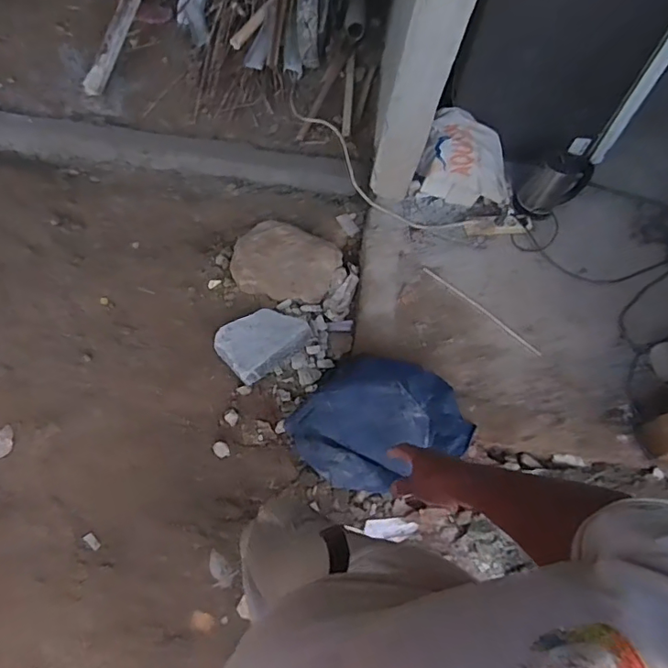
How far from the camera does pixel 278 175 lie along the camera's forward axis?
6.393ft

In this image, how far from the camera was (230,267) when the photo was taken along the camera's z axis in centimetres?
168.8

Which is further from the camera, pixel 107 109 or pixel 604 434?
pixel 107 109

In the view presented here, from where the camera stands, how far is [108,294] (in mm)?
1660

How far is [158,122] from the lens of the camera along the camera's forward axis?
199.7cm

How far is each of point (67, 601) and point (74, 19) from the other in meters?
2.45

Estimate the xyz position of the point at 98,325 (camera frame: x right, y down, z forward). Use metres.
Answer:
(-0.780, -0.035, 1.605)

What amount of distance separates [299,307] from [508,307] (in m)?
0.70

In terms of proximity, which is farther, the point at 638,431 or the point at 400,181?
the point at 400,181

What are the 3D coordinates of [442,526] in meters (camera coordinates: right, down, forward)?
(0.271, 0.499, 1.492)

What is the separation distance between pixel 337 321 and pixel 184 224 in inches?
26.23

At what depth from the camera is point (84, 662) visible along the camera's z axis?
1.22m

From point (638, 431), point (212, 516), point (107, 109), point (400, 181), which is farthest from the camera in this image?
point (107, 109)

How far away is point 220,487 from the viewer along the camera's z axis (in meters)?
1.47

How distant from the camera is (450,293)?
66.99 inches

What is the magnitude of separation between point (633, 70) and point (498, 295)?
84.9 centimetres

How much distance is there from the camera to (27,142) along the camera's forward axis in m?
1.92

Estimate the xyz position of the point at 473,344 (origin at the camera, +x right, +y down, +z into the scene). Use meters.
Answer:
(0.403, 0.017, 1.635)

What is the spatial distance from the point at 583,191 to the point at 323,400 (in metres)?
1.27

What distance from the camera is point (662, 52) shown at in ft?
5.55

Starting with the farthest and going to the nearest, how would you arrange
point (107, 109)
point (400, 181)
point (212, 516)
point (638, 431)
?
1. point (107, 109)
2. point (400, 181)
3. point (638, 431)
4. point (212, 516)

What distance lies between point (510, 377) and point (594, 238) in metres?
0.67

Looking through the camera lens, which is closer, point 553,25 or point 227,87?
point 553,25
